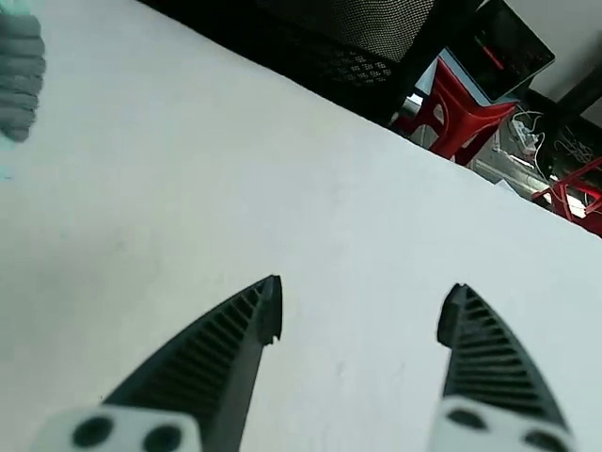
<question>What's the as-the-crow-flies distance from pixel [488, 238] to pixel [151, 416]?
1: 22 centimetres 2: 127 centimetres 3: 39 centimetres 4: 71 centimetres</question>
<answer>3</answer>
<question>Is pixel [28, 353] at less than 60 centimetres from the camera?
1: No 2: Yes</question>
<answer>2</answer>
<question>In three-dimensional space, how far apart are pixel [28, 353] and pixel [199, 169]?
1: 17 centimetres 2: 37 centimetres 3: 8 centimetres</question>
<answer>1</answer>
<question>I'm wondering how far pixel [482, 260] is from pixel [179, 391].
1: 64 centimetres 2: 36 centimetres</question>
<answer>2</answer>
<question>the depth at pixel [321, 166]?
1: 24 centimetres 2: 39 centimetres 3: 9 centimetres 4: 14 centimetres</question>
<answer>2</answer>
